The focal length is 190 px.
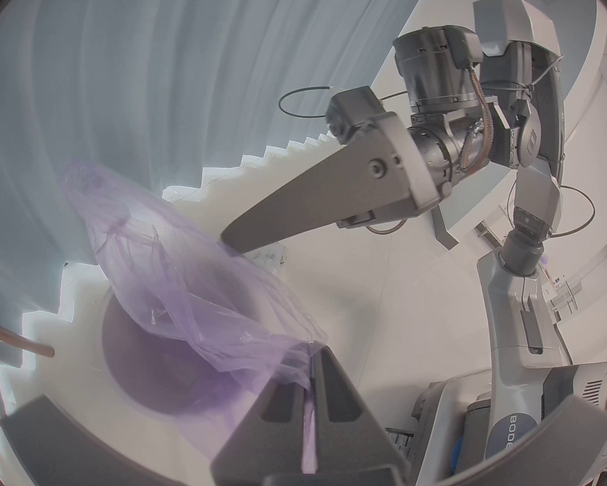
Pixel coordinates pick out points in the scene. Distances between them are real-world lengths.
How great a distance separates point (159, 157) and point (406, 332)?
38.22 inches

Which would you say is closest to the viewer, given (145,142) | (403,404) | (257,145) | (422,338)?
(145,142)

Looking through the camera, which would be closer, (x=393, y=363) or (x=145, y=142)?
(x=145, y=142)

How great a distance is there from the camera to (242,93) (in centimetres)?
51.2

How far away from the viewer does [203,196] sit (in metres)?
0.655

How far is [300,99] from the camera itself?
80.1 cm

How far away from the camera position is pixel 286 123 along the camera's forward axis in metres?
0.870

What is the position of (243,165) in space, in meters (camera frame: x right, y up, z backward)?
(-0.281, 0.367, -0.848)

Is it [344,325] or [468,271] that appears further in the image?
[468,271]

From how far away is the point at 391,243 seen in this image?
89.6cm

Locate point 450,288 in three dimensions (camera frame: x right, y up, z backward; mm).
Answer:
(798, -245, -867)

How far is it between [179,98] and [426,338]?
112.3 centimetres

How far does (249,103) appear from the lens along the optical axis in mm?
562

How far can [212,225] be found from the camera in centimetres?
59.8

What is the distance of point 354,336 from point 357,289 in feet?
0.561

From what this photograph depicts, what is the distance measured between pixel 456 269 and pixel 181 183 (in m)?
1.509

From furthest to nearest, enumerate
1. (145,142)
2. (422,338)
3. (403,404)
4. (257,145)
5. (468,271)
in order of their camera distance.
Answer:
(468,271)
(257,145)
(422,338)
(403,404)
(145,142)

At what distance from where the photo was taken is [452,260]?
1.059m

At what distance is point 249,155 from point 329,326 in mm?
786

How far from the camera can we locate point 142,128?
0.963 ft

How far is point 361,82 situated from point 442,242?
141.2cm

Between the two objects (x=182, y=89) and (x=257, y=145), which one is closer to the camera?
(x=182, y=89)

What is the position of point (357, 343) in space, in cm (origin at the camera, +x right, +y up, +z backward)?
(16.2, -30.0, -52.2)
